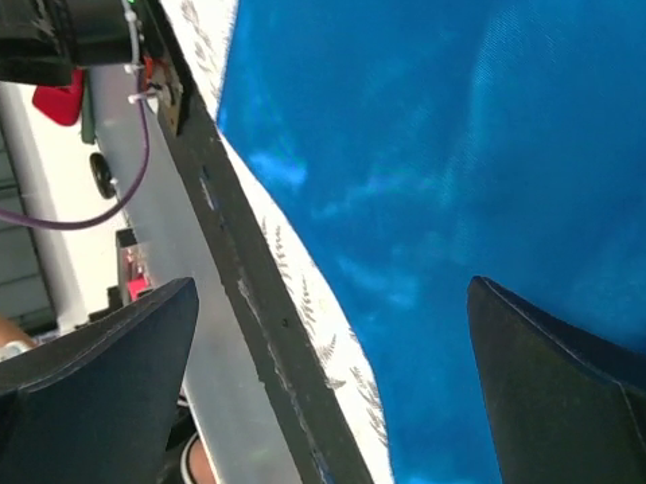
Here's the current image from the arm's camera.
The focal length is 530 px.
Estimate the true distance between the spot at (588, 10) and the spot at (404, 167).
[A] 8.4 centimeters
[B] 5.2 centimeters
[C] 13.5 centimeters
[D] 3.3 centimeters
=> [A]
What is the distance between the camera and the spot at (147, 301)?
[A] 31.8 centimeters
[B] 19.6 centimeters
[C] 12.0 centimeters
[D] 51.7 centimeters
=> [C]
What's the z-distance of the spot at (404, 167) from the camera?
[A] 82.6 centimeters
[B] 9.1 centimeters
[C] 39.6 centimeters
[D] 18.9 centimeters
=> [D]
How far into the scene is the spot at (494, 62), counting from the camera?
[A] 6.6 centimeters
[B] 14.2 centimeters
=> [B]
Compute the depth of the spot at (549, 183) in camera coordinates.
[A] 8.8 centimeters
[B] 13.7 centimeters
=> [B]
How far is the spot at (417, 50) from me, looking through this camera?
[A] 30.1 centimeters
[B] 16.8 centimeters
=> [B]
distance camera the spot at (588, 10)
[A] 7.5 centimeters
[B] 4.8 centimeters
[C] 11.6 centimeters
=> [C]
